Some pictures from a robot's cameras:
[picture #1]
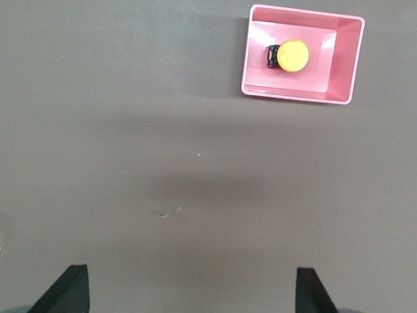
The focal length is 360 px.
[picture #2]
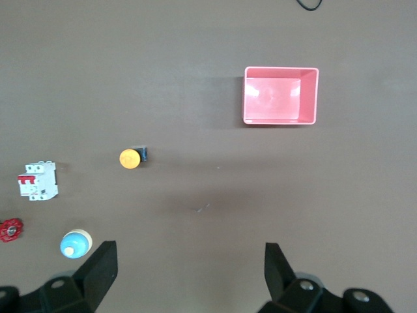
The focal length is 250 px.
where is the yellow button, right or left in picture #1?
right
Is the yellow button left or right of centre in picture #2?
left
